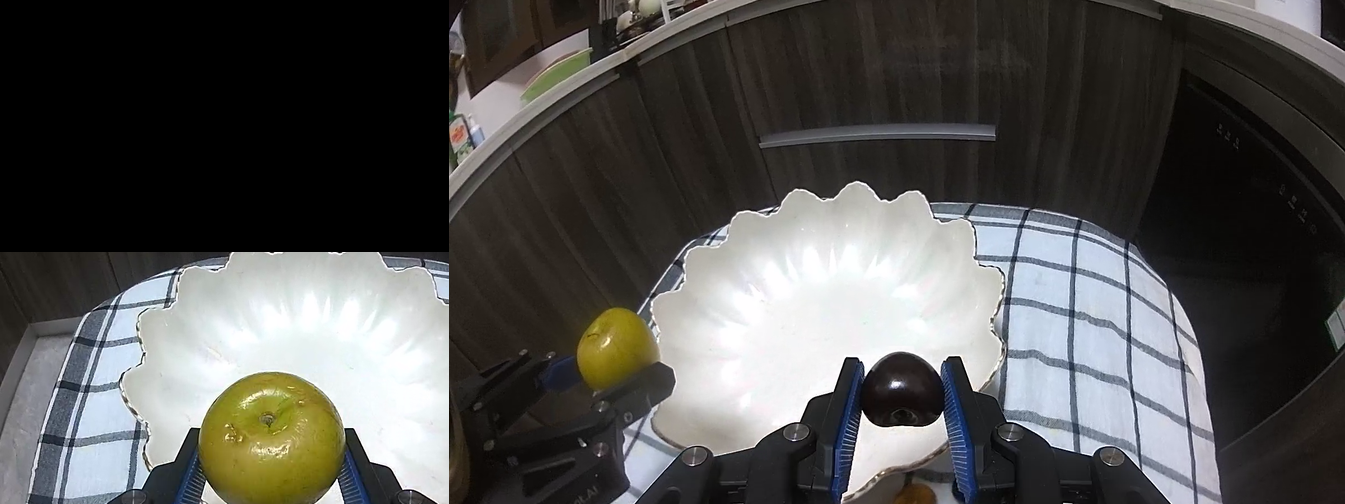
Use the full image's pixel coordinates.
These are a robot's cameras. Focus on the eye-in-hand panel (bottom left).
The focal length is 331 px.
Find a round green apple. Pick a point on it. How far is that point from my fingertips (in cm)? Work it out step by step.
Where the fingertips would meet: at (269, 438), depth: about 13.1 cm
Round green apple: at (271, 444), depth: about 8.7 cm
Forward = object depth - fingertip depth = 8.7 - 13.1 = -4.4 cm
Right of the fingertips: about 0.1 cm
Down from the fingertips: about -1.0 cm
Total distance = sqrt(forward^2 + right^2 + down^2) = sqrt((-4.4)^2 + 0.1^2 + (-1.0)^2) = 4.5 cm
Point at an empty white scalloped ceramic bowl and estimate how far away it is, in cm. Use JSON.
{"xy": [383, 341], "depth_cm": 30.4}
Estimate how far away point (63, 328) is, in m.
0.945
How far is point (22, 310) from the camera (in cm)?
85.7
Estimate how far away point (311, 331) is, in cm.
31.8
